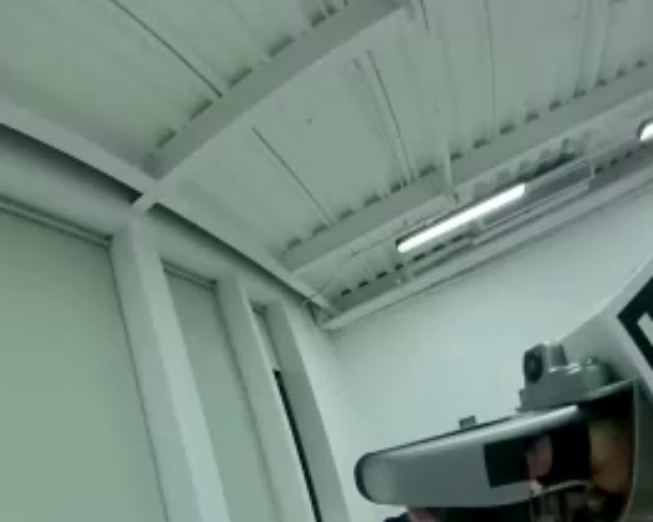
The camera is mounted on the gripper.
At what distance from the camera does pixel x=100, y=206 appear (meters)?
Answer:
1.47 m
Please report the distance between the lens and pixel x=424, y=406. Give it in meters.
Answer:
4.04 m
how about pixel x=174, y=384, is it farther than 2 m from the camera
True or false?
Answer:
False
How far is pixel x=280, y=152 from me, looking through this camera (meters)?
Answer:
2.22 m
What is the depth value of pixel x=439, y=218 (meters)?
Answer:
3.29 m
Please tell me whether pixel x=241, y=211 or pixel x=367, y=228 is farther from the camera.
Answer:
Pixel x=367, y=228
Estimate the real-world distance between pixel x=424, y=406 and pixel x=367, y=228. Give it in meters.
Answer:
2.10 m
